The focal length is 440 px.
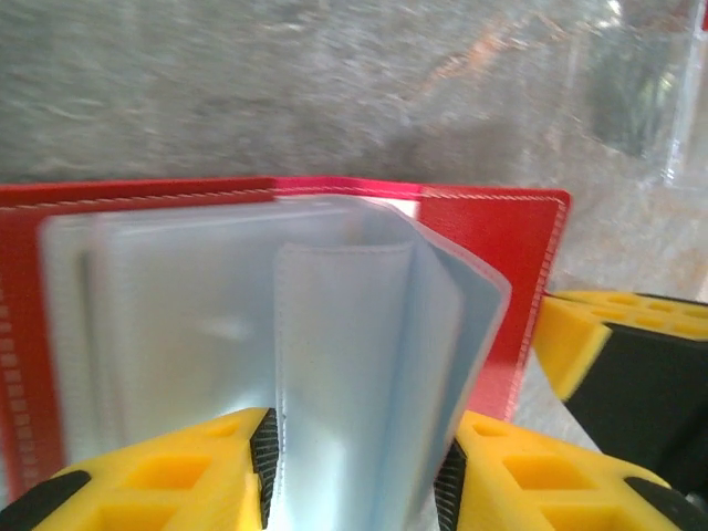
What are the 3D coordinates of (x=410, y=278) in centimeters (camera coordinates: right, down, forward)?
(1.4, 0.3, 10.0)

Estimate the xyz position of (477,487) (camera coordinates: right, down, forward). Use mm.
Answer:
(19, 33, 65)

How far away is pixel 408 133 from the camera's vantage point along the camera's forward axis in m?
0.129

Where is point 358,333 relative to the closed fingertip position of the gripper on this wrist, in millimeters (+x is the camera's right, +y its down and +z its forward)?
(1, -19, 6)

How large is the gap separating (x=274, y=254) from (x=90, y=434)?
0.176ft

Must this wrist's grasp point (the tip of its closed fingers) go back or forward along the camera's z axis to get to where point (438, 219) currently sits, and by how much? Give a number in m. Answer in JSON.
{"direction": "forward", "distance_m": 0.030}

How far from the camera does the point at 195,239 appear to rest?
8.9 centimetres

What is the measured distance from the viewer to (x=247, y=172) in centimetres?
10.0

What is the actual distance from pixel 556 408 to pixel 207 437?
0.302m

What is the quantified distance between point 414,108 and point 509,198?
0.130 feet

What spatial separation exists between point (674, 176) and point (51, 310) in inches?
14.59

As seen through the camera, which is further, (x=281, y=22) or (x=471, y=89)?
(x=471, y=89)

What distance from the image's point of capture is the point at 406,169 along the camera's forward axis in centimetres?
13.3

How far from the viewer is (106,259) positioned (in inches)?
3.19

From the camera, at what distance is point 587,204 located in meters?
0.231

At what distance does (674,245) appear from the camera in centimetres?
38.2

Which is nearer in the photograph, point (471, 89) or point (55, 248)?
point (55, 248)

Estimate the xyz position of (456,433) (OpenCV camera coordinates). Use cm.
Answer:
(1.9, 3.0, 7.8)

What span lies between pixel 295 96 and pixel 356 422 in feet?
0.258

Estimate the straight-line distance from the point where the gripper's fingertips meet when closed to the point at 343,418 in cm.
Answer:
1.0

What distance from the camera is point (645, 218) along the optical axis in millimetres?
303

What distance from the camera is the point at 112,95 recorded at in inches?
3.08

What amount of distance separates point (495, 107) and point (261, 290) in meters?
0.108

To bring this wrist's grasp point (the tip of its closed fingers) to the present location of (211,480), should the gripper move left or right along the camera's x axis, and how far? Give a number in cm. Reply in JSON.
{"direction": "left", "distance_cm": 2.1}

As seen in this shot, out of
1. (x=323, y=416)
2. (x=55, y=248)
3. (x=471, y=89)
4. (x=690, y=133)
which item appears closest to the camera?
(x=55, y=248)

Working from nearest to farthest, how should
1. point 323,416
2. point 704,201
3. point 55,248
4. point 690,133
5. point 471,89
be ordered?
point 55,248 < point 323,416 < point 471,89 < point 690,133 < point 704,201
